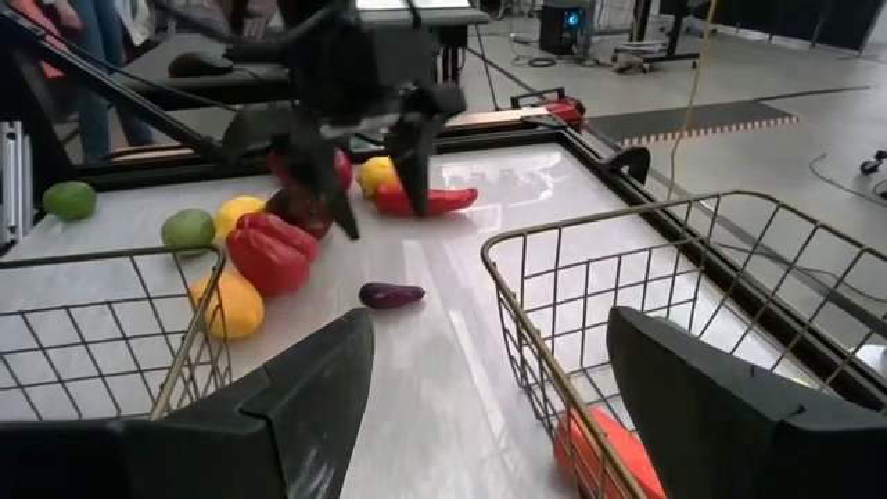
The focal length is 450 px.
forward distance from the fingertips along the approach axis to the red chili at (448, 200)	42.4 cm.
the red chili at (448, 200) left/right of gripper	Left.
